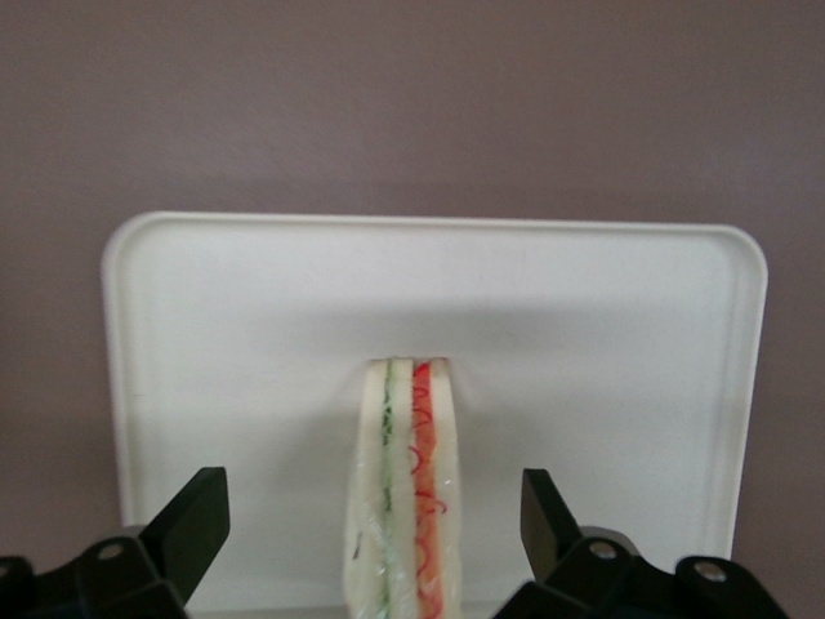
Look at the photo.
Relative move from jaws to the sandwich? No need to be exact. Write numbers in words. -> Right by one centimetre, down by four centimetres, forward by five centimetres.
